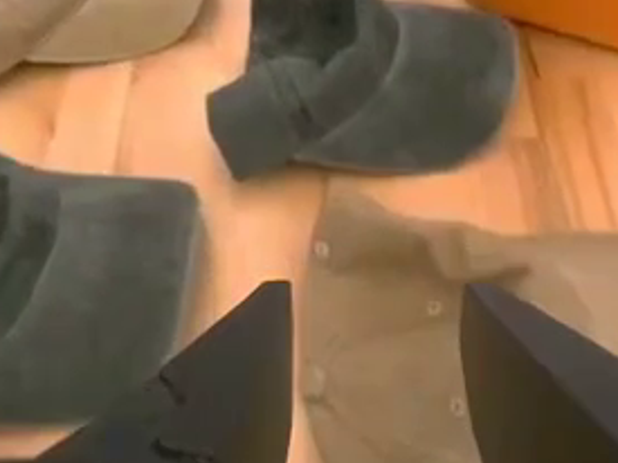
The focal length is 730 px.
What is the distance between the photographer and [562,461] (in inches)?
2.96

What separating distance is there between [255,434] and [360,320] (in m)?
0.315

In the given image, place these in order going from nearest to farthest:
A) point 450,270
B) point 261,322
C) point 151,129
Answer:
1. point 261,322
2. point 450,270
3. point 151,129

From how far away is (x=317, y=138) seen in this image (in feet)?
1.456

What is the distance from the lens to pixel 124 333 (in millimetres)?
375

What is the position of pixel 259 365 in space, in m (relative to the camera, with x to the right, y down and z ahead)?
(-0.005, 0.014, 0.077)

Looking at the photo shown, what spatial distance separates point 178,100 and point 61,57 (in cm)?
9.4

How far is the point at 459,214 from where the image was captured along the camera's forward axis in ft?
1.420

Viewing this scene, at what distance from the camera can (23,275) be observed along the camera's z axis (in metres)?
0.382

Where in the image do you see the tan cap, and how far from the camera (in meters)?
[607, 302], 0.342 meters

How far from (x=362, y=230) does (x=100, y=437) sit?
0.313 metres

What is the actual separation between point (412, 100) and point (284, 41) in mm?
93

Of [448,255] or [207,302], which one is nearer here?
[448,255]

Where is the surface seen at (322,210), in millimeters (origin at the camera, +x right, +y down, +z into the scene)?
(8, -12, 406)

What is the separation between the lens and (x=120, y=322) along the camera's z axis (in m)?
0.376

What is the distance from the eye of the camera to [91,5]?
1.674ft

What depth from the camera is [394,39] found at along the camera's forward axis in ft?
1.463

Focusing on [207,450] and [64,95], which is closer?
[207,450]
